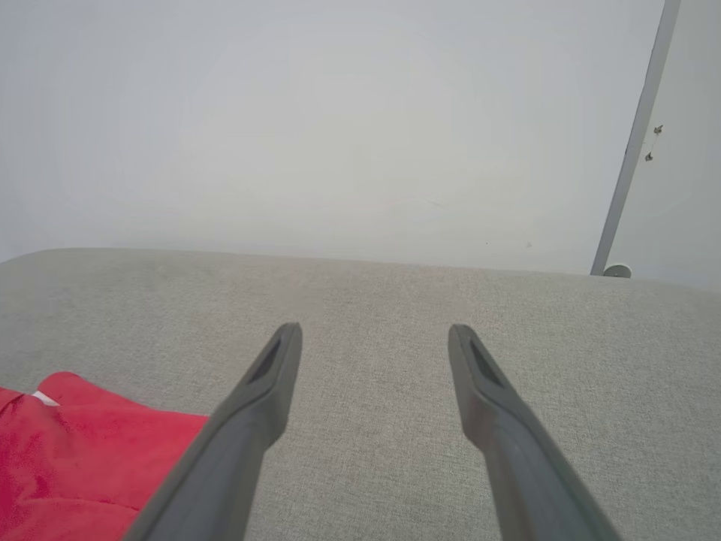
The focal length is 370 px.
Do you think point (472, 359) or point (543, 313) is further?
point (543, 313)

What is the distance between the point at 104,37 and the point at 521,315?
738mm

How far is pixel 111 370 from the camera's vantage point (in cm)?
33.2

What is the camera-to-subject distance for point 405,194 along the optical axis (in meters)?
0.606

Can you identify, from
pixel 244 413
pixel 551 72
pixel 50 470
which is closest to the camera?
pixel 244 413

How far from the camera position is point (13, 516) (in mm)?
195

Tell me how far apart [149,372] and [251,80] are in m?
0.454

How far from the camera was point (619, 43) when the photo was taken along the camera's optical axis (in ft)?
1.440

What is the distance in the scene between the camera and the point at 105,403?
28.5 cm

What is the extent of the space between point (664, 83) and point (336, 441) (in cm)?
63.0

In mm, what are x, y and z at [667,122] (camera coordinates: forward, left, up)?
(519, -453, 218)

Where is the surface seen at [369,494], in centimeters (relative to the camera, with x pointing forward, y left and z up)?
(22.1, -0.6, -13.5)

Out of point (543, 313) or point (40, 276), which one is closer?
point (543, 313)

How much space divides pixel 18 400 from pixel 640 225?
0.819m

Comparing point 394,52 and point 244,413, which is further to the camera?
point 394,52

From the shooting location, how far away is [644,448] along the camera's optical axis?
9.00 inches

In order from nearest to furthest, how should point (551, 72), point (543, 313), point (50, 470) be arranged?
1. point (50, 470)
2. point (543, 313)
3. point (551, 72)

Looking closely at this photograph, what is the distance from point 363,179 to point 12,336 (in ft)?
1.627

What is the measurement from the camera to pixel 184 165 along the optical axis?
671 mm

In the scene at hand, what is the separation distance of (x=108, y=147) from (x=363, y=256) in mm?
518

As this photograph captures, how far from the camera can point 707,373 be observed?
0.915 feet

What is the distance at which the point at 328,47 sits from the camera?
20.45 inches

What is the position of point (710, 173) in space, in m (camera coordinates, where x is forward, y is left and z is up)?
(0.541, -0.542, 0.150)
